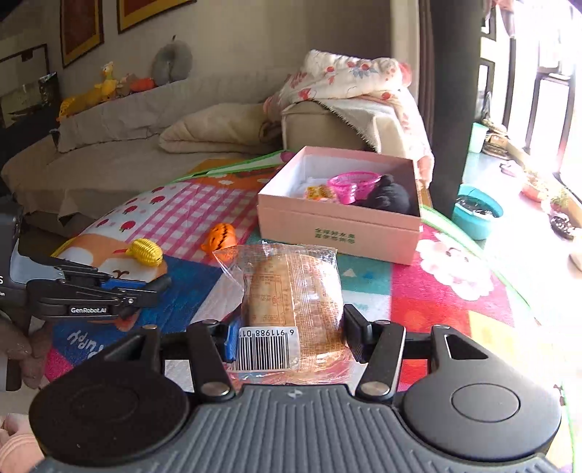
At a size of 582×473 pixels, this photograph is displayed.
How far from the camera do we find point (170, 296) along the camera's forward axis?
0.29m

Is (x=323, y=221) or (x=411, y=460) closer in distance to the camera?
(x=411, y=460)

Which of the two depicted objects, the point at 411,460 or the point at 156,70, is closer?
the point at 411,460

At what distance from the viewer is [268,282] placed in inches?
5.17

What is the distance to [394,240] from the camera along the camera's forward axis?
0.30 meters

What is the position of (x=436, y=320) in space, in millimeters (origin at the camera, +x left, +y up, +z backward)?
(-144, -77, -244)

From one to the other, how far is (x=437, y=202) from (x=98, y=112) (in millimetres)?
2138

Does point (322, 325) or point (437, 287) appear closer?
point (322, 325)

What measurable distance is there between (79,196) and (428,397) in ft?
4.33

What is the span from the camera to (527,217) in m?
1.36

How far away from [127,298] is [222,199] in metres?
0.29

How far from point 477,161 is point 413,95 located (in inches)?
80.75

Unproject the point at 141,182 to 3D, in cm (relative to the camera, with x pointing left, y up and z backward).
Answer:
(50.9, 20.5, -77.7)

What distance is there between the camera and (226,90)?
3.600 feet

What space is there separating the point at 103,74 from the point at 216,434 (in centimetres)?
228.5

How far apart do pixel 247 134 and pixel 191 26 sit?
1064 millimetres

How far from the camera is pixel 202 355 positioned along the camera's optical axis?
0.230 ft

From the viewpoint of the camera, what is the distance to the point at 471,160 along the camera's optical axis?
215.9 centimetres

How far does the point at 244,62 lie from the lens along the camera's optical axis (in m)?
1.18

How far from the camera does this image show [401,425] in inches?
1.71

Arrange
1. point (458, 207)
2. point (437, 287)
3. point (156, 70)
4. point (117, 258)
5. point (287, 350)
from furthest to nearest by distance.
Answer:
point (156, 70) → point (458, 207) → point (117, 258) → point (437, 287) → point (287, 350)

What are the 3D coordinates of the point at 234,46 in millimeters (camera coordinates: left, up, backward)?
(326, 1056, -1135)

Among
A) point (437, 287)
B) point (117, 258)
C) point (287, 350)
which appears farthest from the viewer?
point (117, 258)
